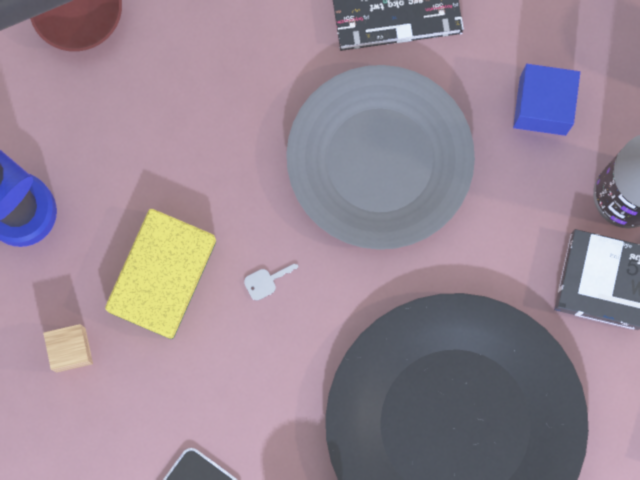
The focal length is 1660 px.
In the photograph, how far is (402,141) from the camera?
1.656 metres

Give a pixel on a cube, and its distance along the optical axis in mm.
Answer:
(68,348), 1589 mm

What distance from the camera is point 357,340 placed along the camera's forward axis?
1.607 meters

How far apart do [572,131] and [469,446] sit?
1.090 feet

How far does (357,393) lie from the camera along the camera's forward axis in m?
1.608

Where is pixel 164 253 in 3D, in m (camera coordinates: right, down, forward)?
(-0.151, 0.013, 1.612)

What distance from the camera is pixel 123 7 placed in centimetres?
168.0

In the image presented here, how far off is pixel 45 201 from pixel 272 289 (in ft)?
0.780

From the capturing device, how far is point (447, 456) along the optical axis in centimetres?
160.7

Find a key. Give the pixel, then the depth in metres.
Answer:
[264, 282], 1.633 metres

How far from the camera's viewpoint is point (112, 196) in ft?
5.412

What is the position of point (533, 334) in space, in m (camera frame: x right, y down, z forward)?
(0.208, 0.092, 1.612)

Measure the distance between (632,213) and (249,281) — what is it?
14.85 inches

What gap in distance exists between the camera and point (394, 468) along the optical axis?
1605mm

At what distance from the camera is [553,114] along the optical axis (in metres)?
1.610

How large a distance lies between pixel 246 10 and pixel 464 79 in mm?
232
